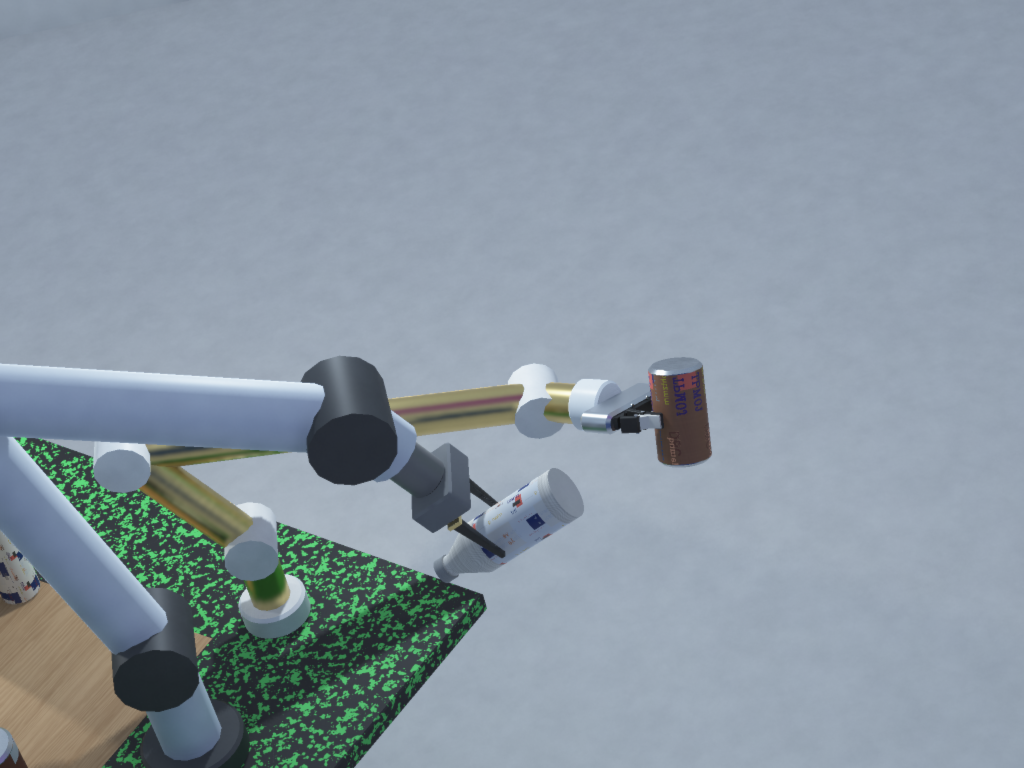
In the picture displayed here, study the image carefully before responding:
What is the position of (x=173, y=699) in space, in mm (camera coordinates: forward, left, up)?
(2327, 382, -356)

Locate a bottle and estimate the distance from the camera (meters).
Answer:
(515, 525), 2.302 meters

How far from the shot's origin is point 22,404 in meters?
2.076

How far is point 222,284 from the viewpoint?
4509mm

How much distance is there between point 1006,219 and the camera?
4.156 m

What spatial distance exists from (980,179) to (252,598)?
224.7 cm

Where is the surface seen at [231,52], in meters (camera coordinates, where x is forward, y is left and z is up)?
(5.329, 0.724, 0.856)

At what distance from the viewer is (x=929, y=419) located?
147.16 inches

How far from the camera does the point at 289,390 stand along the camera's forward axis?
2.165 m

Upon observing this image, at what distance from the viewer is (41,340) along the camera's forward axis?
447.4cm

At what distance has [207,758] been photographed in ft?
7.894

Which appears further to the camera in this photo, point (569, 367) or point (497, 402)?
point (569, 367)

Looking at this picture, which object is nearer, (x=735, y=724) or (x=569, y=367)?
(x=735, y=724)

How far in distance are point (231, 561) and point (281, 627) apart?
123 mm

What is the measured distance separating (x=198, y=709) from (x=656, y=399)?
65.0 cm

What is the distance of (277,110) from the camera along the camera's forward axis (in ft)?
16.574

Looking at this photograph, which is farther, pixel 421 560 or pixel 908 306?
pixel 908 306

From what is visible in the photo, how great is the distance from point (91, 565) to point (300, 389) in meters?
0.302
